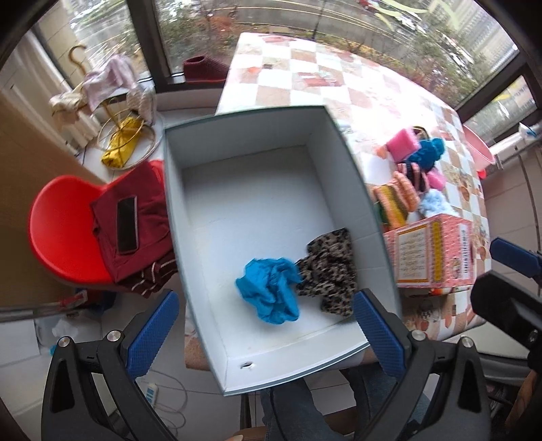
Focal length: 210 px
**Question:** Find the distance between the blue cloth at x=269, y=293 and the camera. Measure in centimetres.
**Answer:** 22.1 centimetres

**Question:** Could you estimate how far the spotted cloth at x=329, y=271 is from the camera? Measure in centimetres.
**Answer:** 24.0 centimetres

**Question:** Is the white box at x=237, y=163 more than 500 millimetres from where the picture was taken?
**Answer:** no

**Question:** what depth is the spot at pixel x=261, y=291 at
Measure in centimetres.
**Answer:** 21.2 centimetres

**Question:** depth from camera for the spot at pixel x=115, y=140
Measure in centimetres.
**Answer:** 73.1 centimetres

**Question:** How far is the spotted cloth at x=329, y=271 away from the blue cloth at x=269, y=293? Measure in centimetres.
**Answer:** 7.7 centimetres

